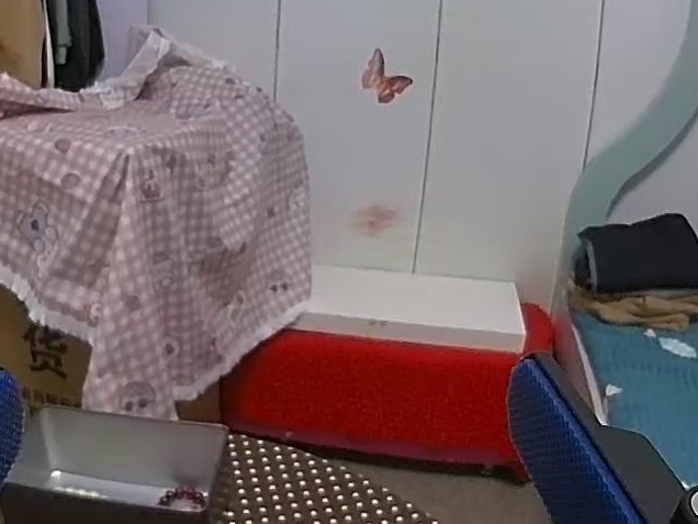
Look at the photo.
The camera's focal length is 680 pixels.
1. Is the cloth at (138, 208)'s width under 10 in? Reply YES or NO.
NO
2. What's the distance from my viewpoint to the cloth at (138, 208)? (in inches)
It's about 41.4 in away.
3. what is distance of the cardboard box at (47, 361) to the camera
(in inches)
The cardboard box at (47, 361) sits about 48.1 in away.
